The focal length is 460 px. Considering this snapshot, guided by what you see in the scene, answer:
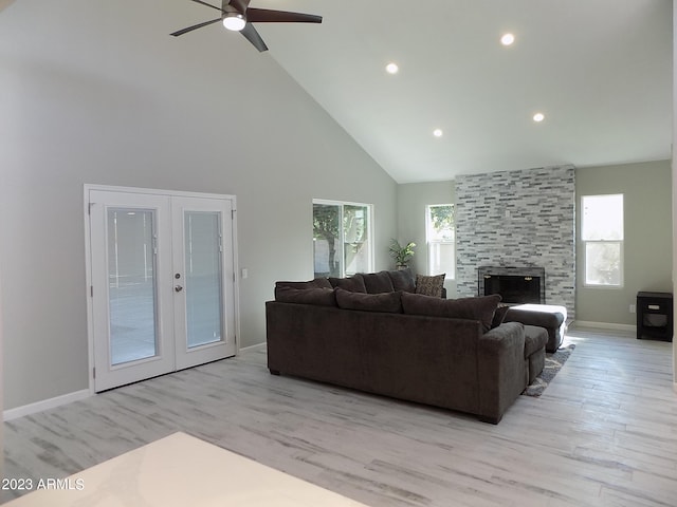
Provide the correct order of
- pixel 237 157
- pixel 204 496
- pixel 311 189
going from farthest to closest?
pixel 311 189, pixel 237 157, pixel 204 496

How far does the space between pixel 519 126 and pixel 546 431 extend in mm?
4587

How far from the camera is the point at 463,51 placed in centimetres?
537

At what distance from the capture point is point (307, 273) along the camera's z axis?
712 centimetres

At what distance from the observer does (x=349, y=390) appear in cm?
455

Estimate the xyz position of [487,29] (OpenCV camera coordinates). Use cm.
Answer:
(162, -245, 498)

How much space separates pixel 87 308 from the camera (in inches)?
176

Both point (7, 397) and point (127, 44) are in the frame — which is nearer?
point (7, 397)

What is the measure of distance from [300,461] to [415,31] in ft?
15.2

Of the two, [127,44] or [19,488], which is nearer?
[19,488]

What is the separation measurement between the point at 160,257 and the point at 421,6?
12.9 ft

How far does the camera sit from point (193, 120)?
5406mm

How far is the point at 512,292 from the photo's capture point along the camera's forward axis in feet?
26.1

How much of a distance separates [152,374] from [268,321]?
1.38 m

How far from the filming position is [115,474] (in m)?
1.12

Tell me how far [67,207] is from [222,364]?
2463 millimetres

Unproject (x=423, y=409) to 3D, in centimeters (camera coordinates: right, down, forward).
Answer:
(75, 137, 402)

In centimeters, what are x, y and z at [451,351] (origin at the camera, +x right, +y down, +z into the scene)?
(94, 82, 381)

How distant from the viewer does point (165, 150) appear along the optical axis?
16.8 ft

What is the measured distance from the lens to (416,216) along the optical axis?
30.2 ft

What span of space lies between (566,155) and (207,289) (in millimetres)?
5753

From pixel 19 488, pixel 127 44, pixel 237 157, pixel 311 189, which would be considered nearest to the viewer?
pixel 19 488
